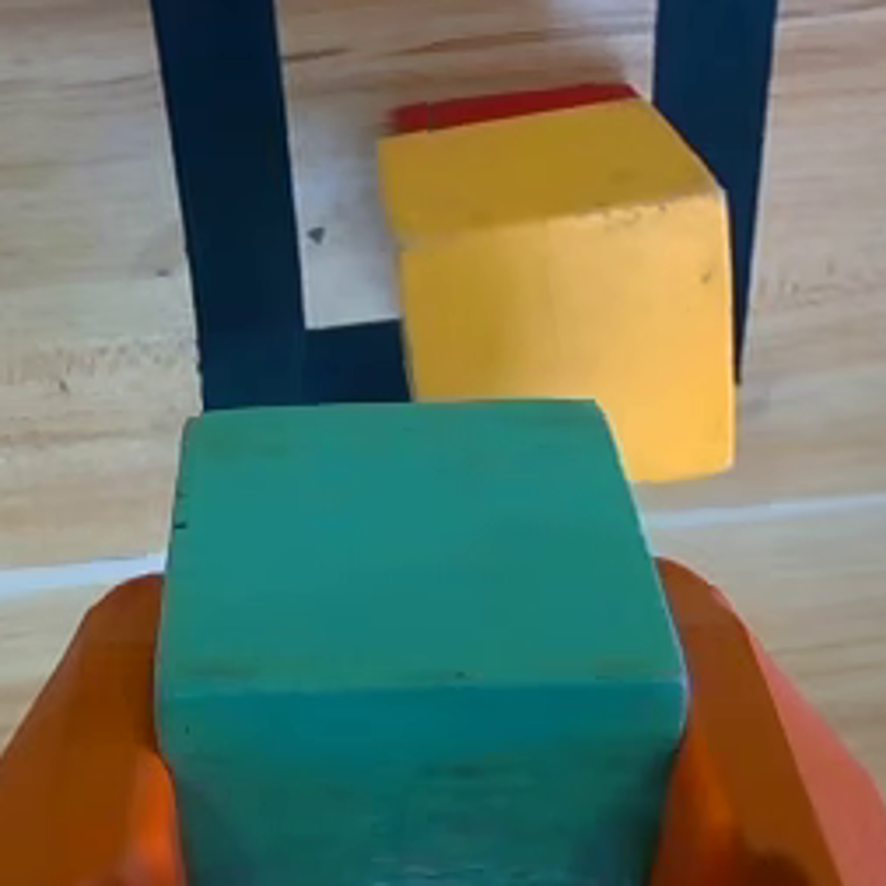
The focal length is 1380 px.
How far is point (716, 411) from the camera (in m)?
0.17
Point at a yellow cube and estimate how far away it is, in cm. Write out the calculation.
Position in the image: (562, 232)
Opposite edges: (403, 325), (728, 277)
Apparent size = √((728 − 403)² + (325 − 277)²) = 329 px
Real size ≈ 3.9 cm
Distance from the camera = focal length × real size ÷ apparent size = 1380 × 3.9 ÷ 329 = 16.4 cm
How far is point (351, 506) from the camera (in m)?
0.12
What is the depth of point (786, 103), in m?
0.23
